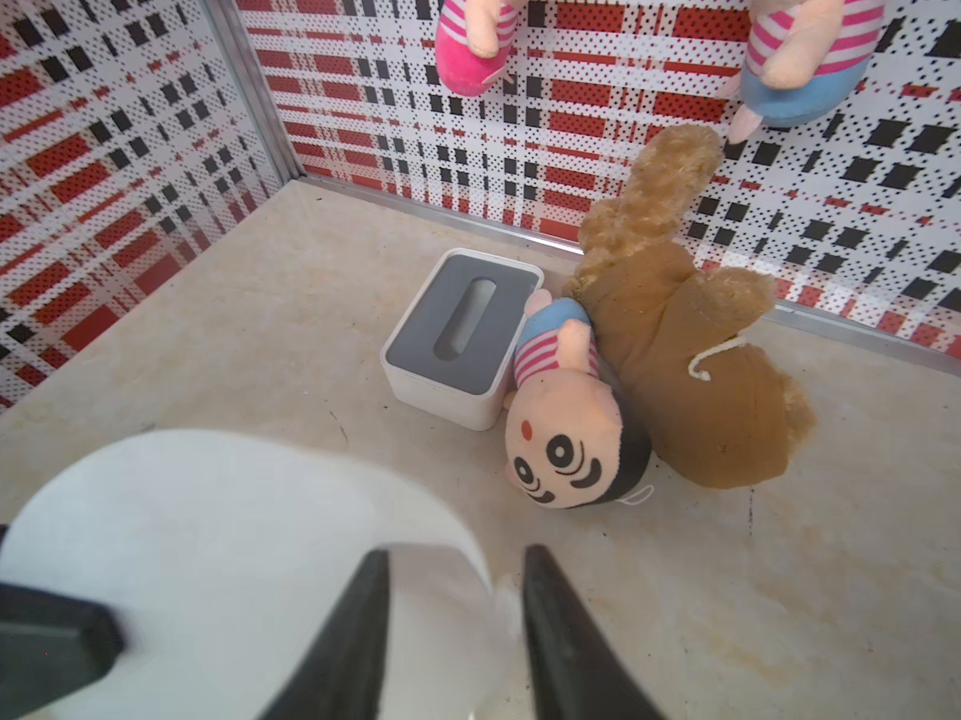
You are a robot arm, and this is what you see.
Q1. Is the gap between the fingertips and the brown plush near (700, 374) smaller than 6 in? Write 1 for yes and 0 for no.
A1. 0

Q2. sideways offset the doll near (563, 448) vs gripper
[inches] Roughly is fine. Digits only. Use signs: + is right.
A2. +3

Q3. does the gripper's pointing line pass within 2 in of the white box near (465, 336)
Write 1 for yes and 0 for no.
A3. 0

Q4. After going 3.3 in forward, am I still short of the doll near (563, 448)? Write 1 for yes and 0 for no.
A4. 1

Q5. Distance the end effector must still advance to draw even with the white box near (465, 336)? [inches] Roughly is fine. Digits only.
A5. 13

